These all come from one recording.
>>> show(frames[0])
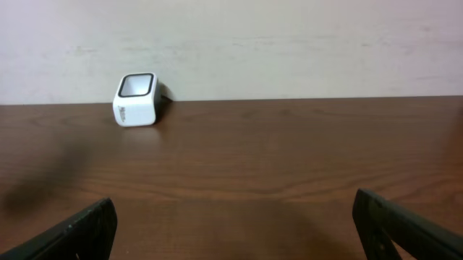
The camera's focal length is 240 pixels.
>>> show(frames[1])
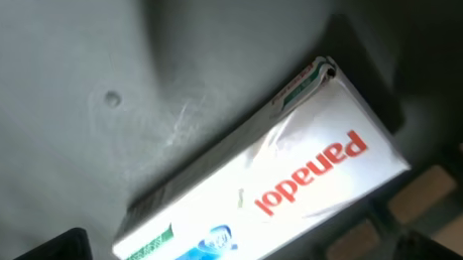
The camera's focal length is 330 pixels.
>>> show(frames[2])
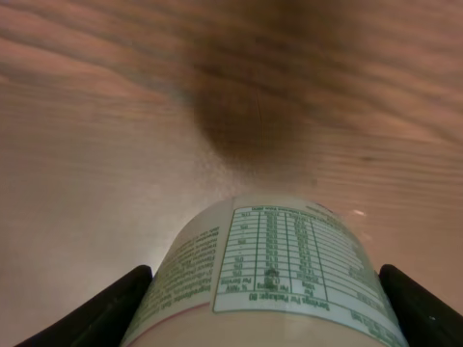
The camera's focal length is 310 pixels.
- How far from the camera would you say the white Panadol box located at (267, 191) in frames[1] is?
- About 5.1 inches.
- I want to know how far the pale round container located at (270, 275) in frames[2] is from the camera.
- About 2.5 inches.
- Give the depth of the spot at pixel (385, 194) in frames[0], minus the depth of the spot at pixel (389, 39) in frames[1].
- 7.4 inches.
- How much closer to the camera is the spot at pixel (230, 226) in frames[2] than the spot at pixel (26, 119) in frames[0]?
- 19.2 inches.
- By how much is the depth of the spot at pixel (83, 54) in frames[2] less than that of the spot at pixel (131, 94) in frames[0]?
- 12.8 inches.
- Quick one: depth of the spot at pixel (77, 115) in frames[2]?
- About 7.2 inches.
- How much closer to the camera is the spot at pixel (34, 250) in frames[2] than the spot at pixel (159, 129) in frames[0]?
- 11.7 inches.
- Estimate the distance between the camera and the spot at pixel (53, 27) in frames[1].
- About 4.9 inches.
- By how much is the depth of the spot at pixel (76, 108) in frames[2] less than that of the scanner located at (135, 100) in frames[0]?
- 11.7 inches.
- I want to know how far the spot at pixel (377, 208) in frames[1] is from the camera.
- About 5.7 inches.
